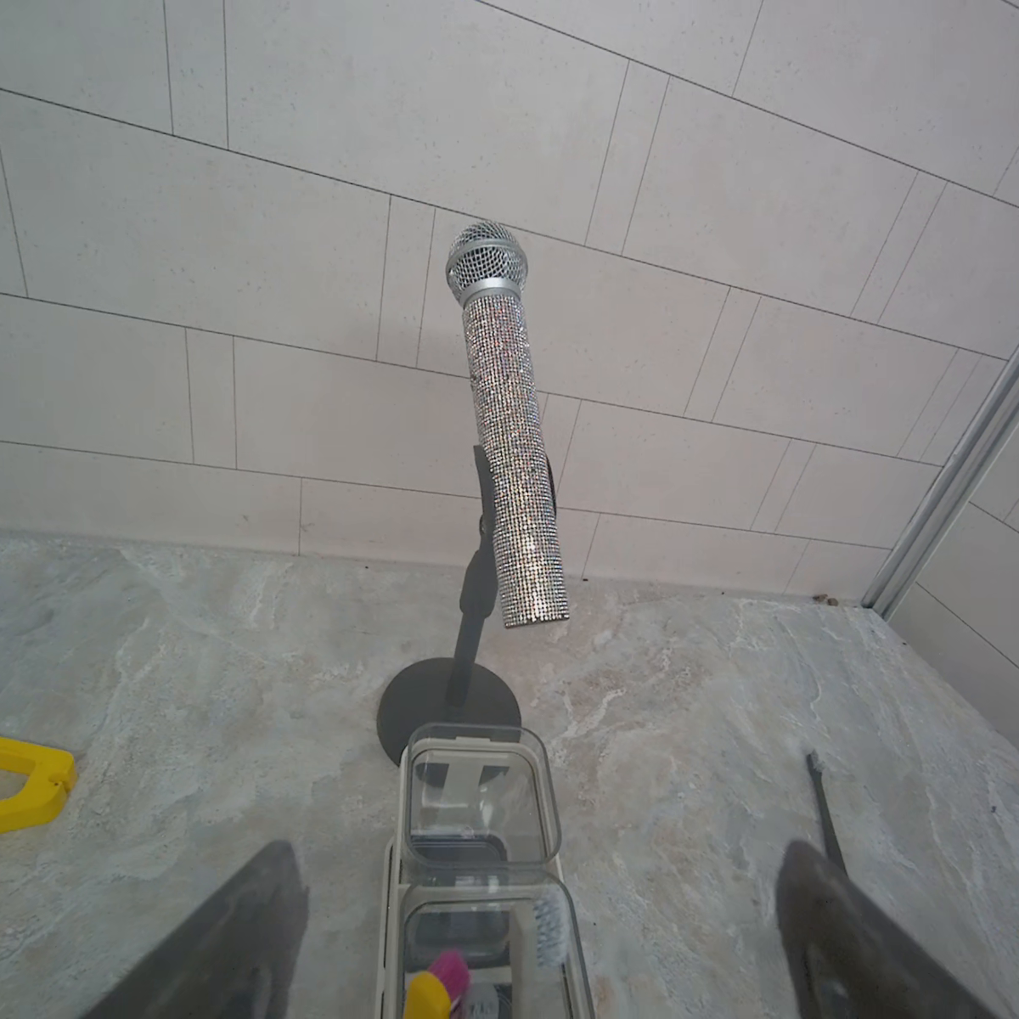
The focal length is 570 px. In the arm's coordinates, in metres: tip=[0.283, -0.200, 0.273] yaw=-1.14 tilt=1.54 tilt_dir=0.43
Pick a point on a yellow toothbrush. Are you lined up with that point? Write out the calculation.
Yellow toothbrush: pixel (438, 984)
Going straight down, the gripper lands: below the picture
Offset right in the picture ≈ -0.006 m
Offset up in the picture ≈ 0.017 m
Picture right, in the arm's axes = (cos(yaw), sin(yaw)) = (cos(-1.14), sin(-1.14)) = (0.418, -0.909)
Picture up, in the arm's axes = (-sin(yaw), cos(yaw)) = (0.909, 0.418)
Move = offset right · picture right + offset up · picture up = -0.006 · (0.418, -0.909) + 0.017 · (0.909, 0.418) = (0.013, 0.013) m
Target = tip + move = (0.283, -0.200) + (0.013, 0.013) = (0.296, -0.187) m
Distance to move = √(0.013² + 0.013²) = 0.018 m
Lined up (within 0.02 m)? 0.018 < 0.02, so yes
